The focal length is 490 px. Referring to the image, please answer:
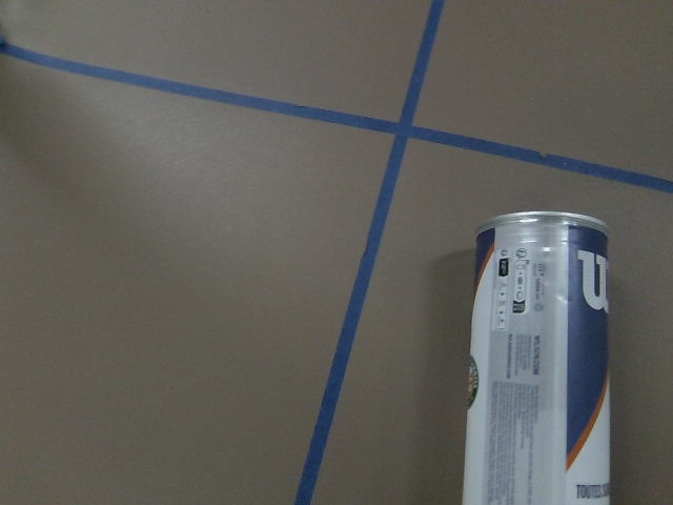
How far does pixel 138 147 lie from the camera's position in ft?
1.25

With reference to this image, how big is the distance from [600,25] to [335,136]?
22.5 cm

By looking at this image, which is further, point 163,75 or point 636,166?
point 163,75

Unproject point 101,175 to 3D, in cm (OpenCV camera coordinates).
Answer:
(-18.3, -6.2, 37.9)

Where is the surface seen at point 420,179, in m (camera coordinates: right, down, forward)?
(0.061, -0.055, 0.359)

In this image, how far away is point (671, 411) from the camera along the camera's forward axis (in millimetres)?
309

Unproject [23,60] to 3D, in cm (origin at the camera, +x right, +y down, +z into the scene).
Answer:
(-26.4, -16.4, 40.9)

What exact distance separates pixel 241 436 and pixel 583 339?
21.9 centimetres

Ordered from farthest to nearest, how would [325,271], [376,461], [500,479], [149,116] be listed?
[149,116]
[325,271]
[376,461]
[500,479]

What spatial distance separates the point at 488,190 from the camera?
0.35 metres

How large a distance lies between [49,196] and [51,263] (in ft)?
0.18

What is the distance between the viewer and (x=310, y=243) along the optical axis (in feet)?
1.16

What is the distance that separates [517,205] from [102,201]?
310 millimetres

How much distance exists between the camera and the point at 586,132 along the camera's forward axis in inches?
14.08

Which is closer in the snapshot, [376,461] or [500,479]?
[500,479]

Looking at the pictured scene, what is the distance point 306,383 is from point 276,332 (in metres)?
0.04

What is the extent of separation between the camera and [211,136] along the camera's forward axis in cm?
38.0

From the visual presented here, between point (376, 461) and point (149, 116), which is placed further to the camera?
point (149, 116)

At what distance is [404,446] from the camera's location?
31.7 cm

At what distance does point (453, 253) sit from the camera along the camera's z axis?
344 millimetres

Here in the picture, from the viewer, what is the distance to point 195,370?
0.34 metres

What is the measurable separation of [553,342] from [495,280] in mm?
44

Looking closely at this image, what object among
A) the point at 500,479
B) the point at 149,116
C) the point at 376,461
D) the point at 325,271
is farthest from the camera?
the point at 149,116
